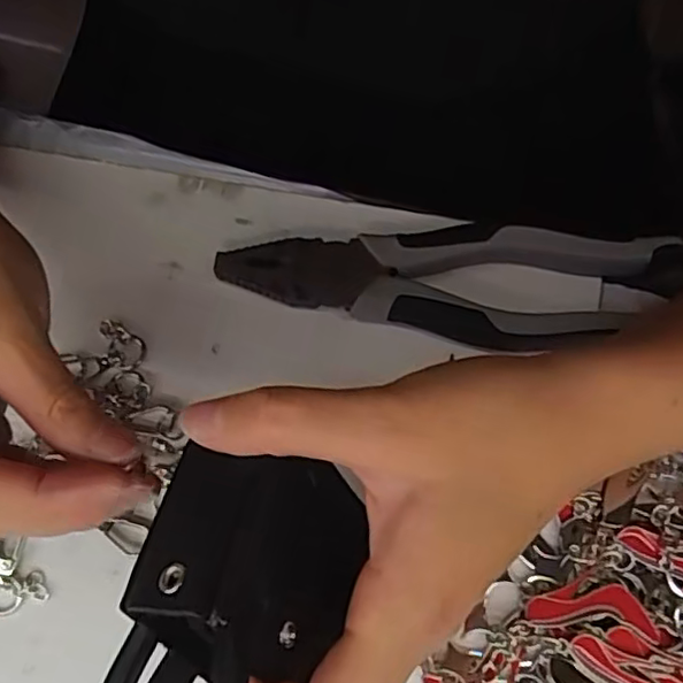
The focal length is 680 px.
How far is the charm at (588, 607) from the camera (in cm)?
25.6
